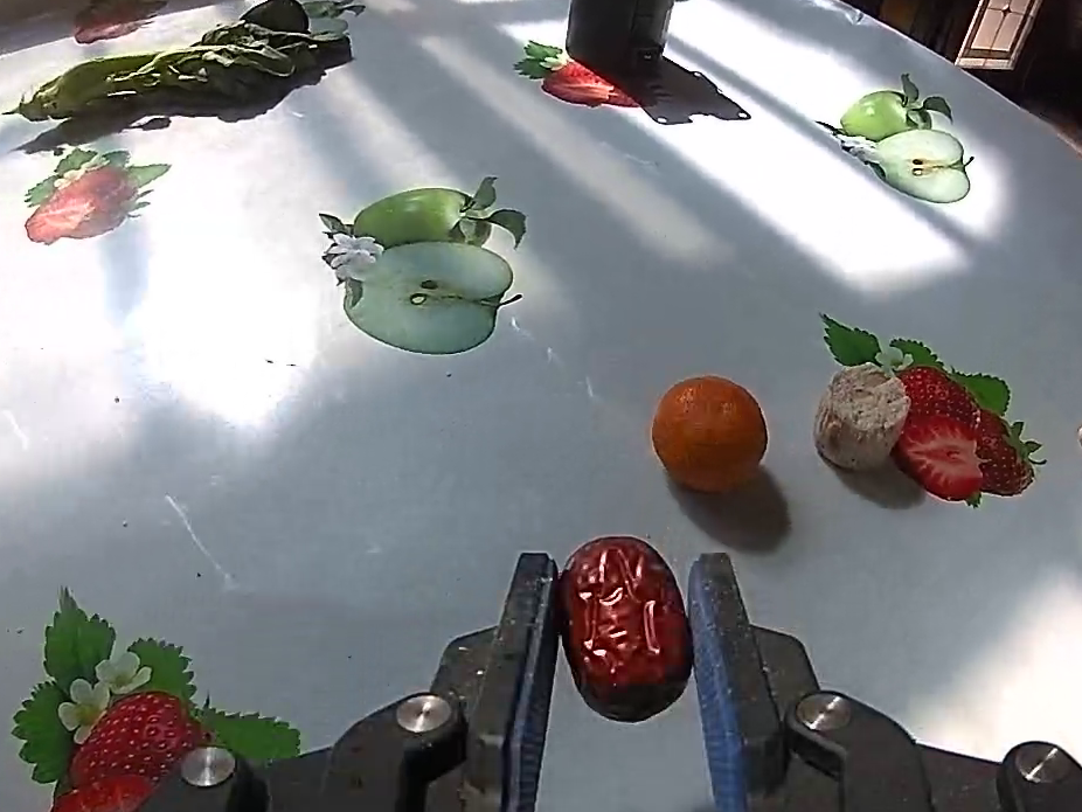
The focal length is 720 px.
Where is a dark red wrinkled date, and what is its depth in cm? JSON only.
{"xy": [624, 629], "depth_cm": 10.3}
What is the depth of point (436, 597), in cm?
16.7
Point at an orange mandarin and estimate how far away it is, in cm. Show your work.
Pixel: (709, 432)
Endpoints: (709, 375), (709, 494)
Apparent span = 494 − 375 = 119 px
Actual span ≈ 3.2 cm
Depth = focal length × actual span / apparent span = 720 × 3.2 / 119 = 19.4 cm
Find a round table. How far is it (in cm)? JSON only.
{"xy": [219, 417], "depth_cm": 18.7}
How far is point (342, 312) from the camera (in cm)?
22.1
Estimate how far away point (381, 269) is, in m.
0.238
